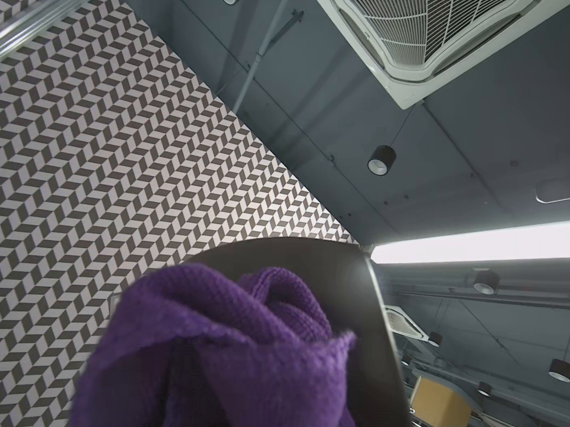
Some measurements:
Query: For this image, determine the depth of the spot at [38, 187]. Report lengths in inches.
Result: 21.7 inches.
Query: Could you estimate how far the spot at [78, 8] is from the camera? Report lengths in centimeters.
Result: 63.2 centimeters.
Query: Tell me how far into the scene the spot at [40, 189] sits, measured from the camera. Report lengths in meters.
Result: 0.551 meters.
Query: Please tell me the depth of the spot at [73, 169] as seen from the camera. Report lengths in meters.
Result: 0.585 meters.
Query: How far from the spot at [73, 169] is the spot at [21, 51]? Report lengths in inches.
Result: 10.8 inches.
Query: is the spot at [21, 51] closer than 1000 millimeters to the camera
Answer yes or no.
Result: Yes.
